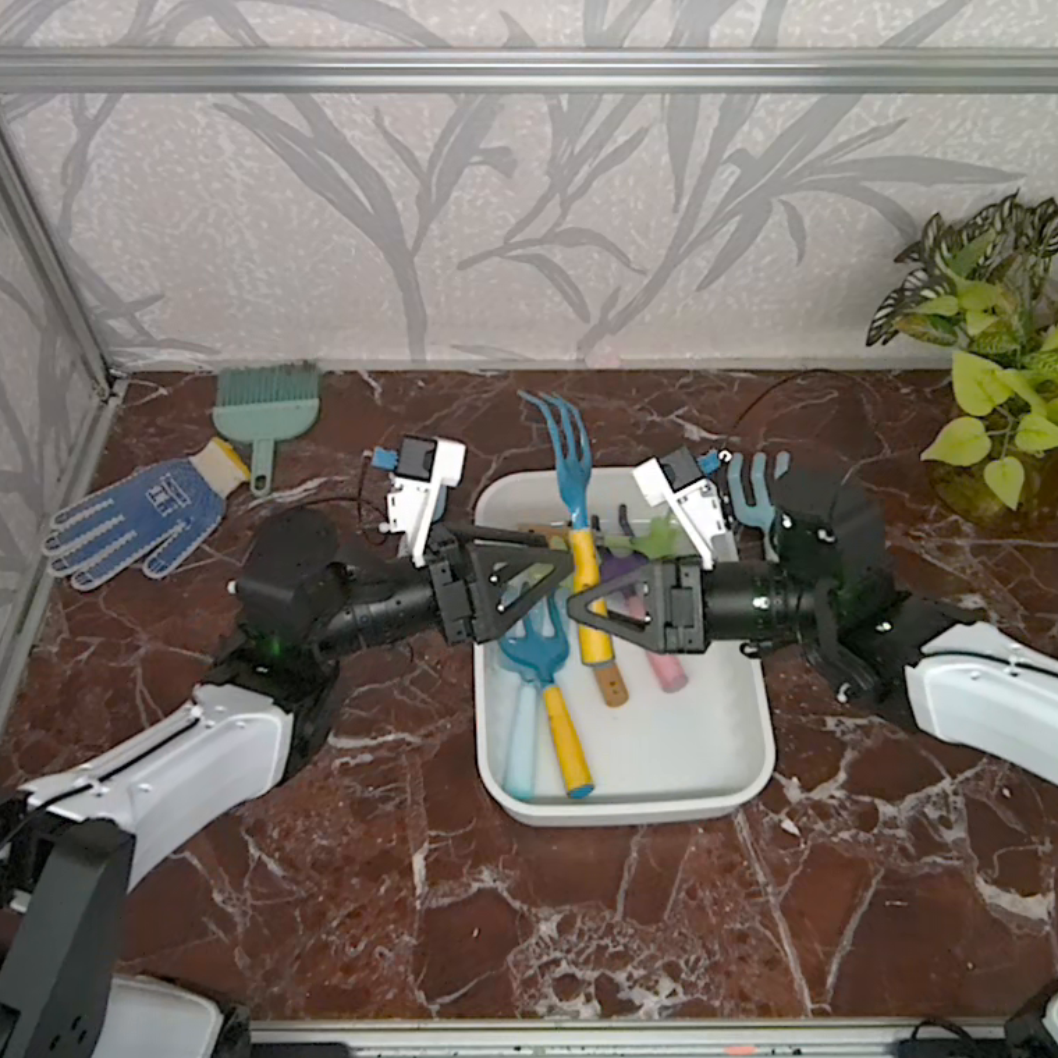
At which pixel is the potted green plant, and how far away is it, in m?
(1047, 372), 0.902 m
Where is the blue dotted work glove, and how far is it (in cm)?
(171, 506), 109.9 cm
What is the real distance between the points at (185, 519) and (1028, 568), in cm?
88.0
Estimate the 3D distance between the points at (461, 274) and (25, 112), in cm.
46.5
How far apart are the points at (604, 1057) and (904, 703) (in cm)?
38.5
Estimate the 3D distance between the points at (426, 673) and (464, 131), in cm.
53.8
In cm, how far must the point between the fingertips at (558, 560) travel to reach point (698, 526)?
10.6
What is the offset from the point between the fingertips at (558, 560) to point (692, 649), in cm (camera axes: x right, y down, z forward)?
8.9, 5.3, -6.8
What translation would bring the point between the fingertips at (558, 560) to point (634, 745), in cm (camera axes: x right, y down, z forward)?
7.1, 18.5, 16.6
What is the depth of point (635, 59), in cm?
97.0
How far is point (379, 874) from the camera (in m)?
0.856
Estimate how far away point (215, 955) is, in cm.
81.9
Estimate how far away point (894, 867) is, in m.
0.863
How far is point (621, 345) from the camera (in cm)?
125.5
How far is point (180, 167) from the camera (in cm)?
106.0
